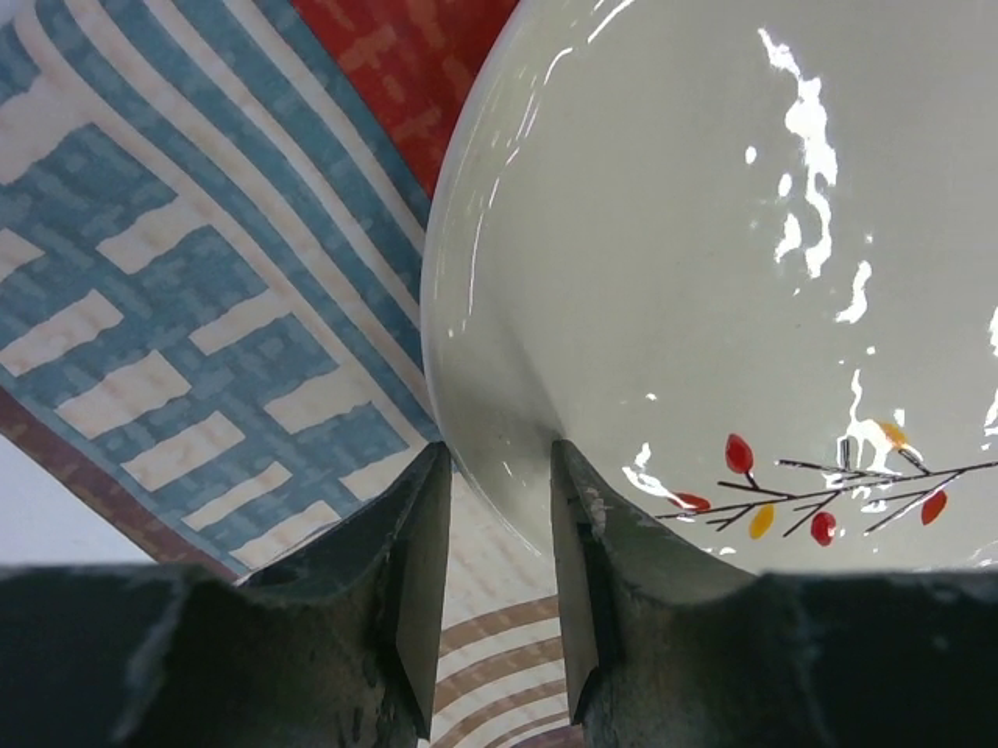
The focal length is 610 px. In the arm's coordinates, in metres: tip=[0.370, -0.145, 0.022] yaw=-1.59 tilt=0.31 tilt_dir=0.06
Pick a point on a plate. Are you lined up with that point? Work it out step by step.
Plate: at (711, 242)
Where the gripper would land: (507, 461)
Offset right in the picture ≈ 0.043 m
Offset up in the picture ≈ 0.055 m
Picture right, in the arm's axes = (cos(yaw), sin(yaw)) = (cos(-1.59), sin(-1.59)) = (-0.019, -1.000)
Picture up, in the arm's axes = (-sin(yaw), cos(yaw)) = (1.000, -0.019)
Move = offset right · picture right + offset up · picture up = 0.043 · (-0.019, -1.000) + 0.055 · (1.000, -0.019) = (0.054, -0.044) m
New position = tip + move = (0.370, -0.145) + (0.054, -0.044) = (0.424, -0.189) m
Length of the move = √(0.054² + (-0.044)²) = 0.070 m
Lined up (within 0.02 m)? 0.070 ≥ 0.02, so no
